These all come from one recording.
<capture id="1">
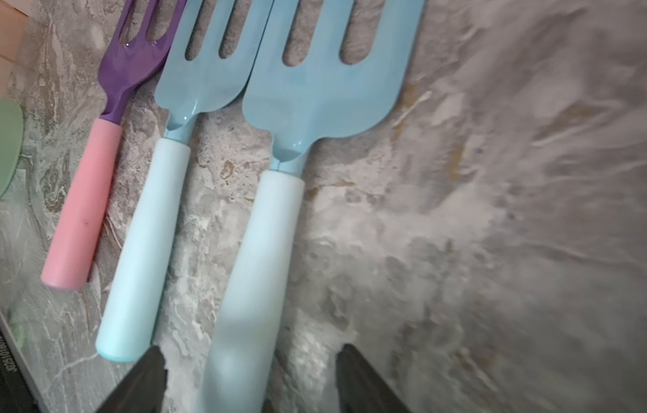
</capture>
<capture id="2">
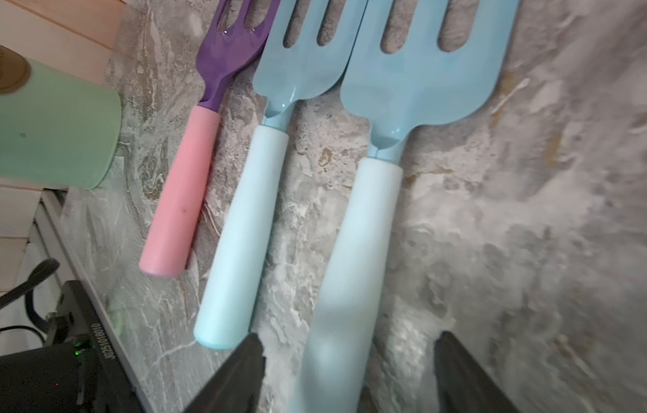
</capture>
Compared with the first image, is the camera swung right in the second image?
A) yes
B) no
B
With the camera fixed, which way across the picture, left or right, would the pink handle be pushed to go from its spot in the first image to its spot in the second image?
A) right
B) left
A
